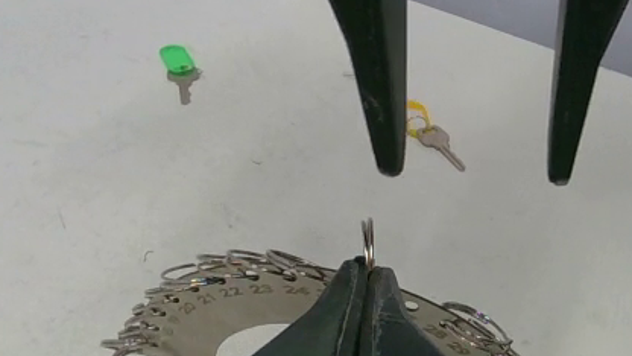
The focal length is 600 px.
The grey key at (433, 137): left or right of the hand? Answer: right
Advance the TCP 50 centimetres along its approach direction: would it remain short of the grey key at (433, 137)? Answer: no
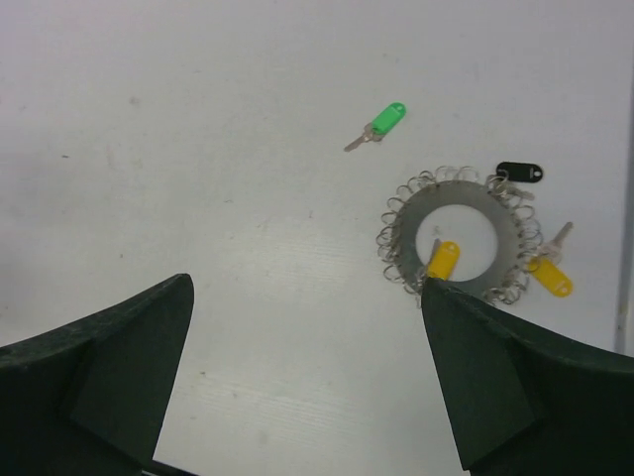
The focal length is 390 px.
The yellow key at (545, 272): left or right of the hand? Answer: right
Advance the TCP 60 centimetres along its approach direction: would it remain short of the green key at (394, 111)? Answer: no
